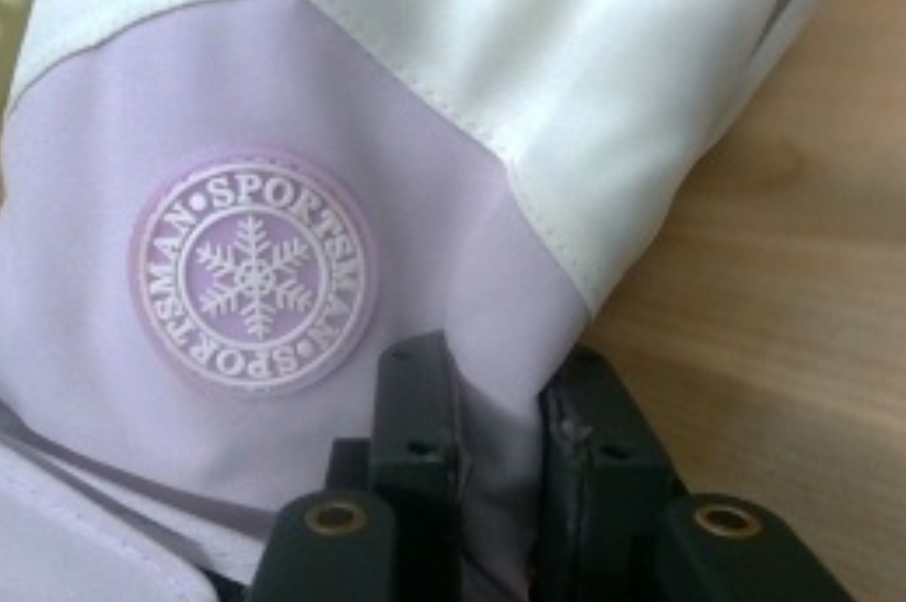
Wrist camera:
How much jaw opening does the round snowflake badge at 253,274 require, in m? About 0.027 metres.
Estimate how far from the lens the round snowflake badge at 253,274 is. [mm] About 90 millimetres.
